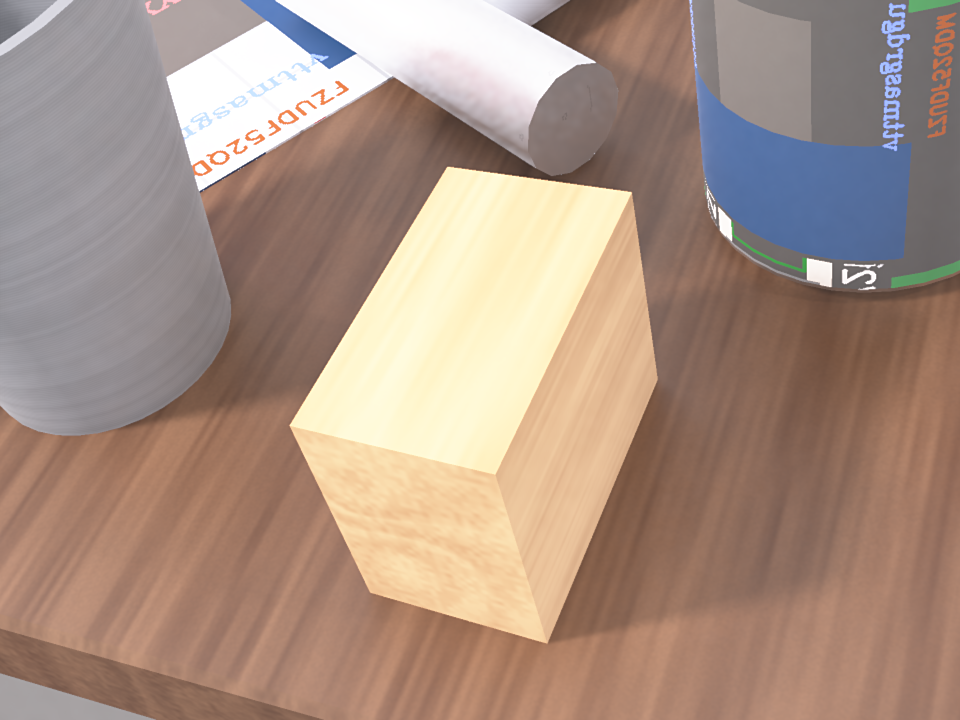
Input: Estimate depth: the block @ (x=487, y=398). Use a full sentence.
Output: The distance between the lens and the block @ (x=487, y=398) is 195 millimeters.
Input: Need to know the nearer one: the spot at (x=433, y=450) or the spot at (x=662, y=468). Use a full sentence.
Output: Of the spot at (x=433, y=450) and the spot at (x=662, y=468), the lower depth value goes to the spot at (x=433, y=450).
Input: how far apart the spot at (x=662, y=468) and the block @ (x=487, y=398)
Use a full sentence.
Output: The straight-line distance between the spot at (x=662, y=468) and the block @ (x=487, y=398) is 58 millimeters.
Input: How much farther away does the spot at (x=60, y=422) sit than the spot at (x=747, y=679)? Use a full sentence.
Output: Along the depth axis, the spot at (x=60, y=422) lies beyond the spot at (x=747, y=679) by 60 millimeters.
